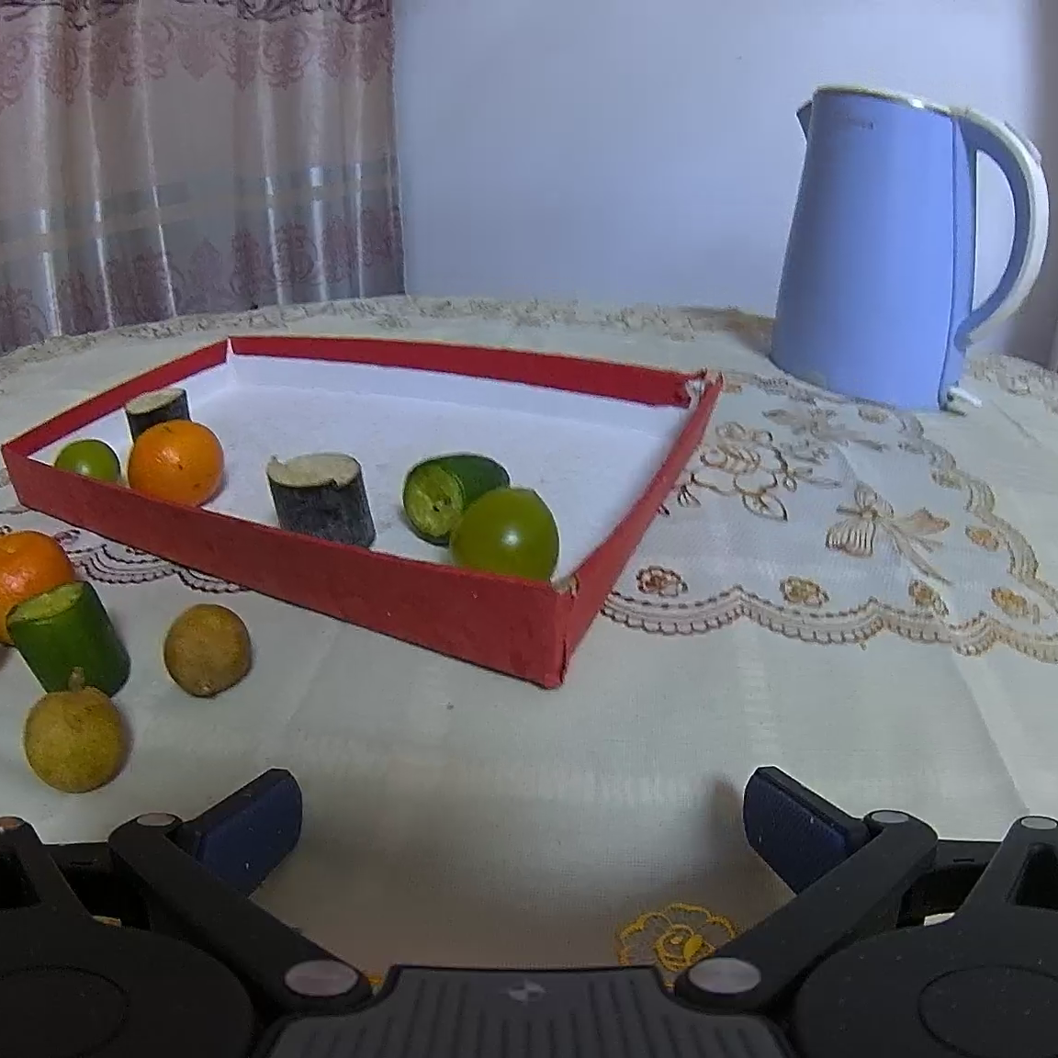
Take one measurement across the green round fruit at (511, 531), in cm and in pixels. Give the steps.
True span ≈ 3.1 cm
Edge pixels: (457, 523), (558, 538)
Span in pixels = sqrt((558 - 457)^2 + (538 - 523)^2) = 102 px
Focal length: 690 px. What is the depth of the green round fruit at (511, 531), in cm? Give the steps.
Distance = focal length * true span / span in pixels = 690 * 3.1 / 102 = 21.0 cm
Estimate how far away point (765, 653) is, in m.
0.21
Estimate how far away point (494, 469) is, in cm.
25.1
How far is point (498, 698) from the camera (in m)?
0.19
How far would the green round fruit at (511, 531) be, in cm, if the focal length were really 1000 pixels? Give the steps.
Distance = focal length * true span / span in pixels = 1000 * 3.1 / 102 = 30.4 cm
